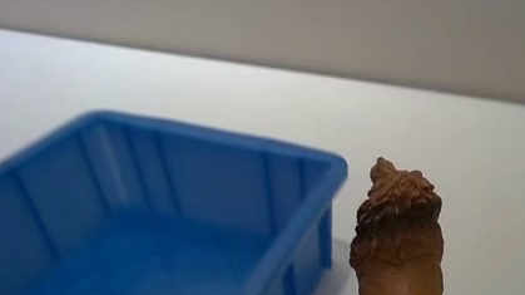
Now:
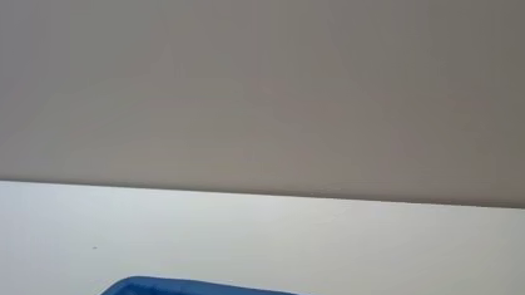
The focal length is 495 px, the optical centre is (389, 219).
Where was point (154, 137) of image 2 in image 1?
out of view
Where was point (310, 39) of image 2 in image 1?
out of view
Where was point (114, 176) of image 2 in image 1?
[78, 28]
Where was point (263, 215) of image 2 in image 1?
[245, 83]
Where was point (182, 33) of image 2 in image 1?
out of view
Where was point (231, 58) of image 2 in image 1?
out of view
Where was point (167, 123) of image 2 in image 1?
out of view
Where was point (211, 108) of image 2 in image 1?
out of view
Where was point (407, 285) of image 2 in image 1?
[396, 162]
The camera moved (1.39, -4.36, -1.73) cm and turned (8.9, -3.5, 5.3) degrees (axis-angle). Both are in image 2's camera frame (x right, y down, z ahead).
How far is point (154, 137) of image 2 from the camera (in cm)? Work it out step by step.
Same point in image 1: out of view, so can't triangulate
Depth ≈ 61.6 cm
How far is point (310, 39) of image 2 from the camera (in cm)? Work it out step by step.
Same point in image 1: out of view, so can't triangulate
Depth ≈ 51.6 cm
